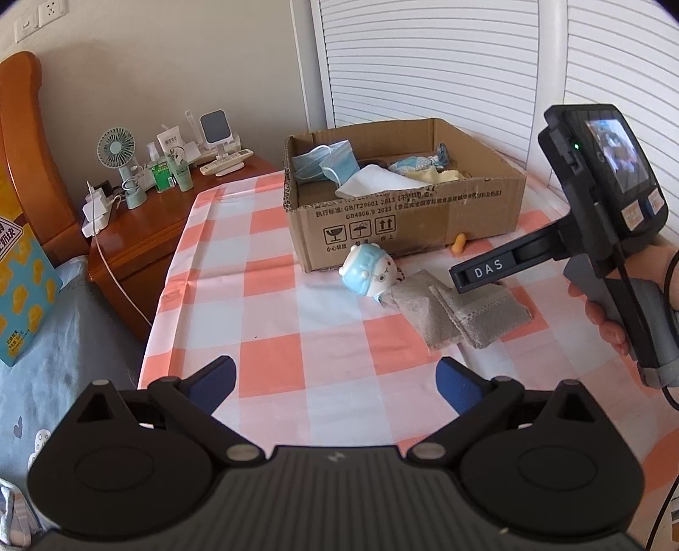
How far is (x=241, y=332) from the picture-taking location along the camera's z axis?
0.280 metres

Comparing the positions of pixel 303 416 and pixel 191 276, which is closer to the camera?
pixel 303 416

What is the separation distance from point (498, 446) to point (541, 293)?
271mm

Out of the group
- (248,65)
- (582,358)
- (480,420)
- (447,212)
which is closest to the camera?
(480,420)

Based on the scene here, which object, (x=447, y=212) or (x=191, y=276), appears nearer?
(x=447, y=212)

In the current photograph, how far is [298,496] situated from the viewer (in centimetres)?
4.5

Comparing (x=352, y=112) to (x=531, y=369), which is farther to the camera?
(x=352, y=112)

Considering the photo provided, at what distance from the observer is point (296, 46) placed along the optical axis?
0.812m

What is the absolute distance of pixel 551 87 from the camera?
336 mm

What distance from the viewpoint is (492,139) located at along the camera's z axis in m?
0.534

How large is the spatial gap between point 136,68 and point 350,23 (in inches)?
24.10

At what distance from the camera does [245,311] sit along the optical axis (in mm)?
297

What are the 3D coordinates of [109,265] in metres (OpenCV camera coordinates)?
(-0.446, -0.034, 0.505)

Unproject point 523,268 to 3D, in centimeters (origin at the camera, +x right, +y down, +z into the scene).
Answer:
(11.2, -0.9, 16.7)

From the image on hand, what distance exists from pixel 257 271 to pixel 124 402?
0.859 ft

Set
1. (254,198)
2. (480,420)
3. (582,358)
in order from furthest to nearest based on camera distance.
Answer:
(254,198)
(582,358)
(480,420)

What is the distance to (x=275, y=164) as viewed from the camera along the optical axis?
3.451 ft

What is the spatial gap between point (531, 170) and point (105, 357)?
0.831 metres

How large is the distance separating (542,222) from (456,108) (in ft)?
1.227

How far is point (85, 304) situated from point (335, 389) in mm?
547

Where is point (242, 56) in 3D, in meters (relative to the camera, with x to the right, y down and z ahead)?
(-0.289, -0.691, 0.754)

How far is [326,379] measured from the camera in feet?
0.778

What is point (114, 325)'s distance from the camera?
54.5 cm
